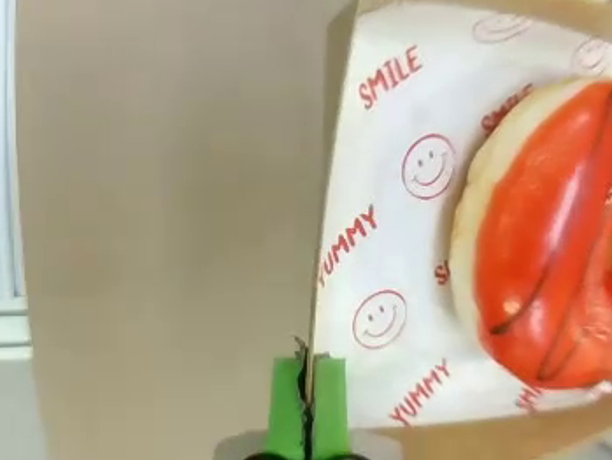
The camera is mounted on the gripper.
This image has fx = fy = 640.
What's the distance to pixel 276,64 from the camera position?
39.9 cm.
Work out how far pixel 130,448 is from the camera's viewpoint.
42.8 cm.
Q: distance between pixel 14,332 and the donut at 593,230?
51.9 cm.
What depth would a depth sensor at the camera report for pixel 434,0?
15.0 cm.
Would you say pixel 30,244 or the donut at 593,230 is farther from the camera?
Pixel 30,244.
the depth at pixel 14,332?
53.3 cm.
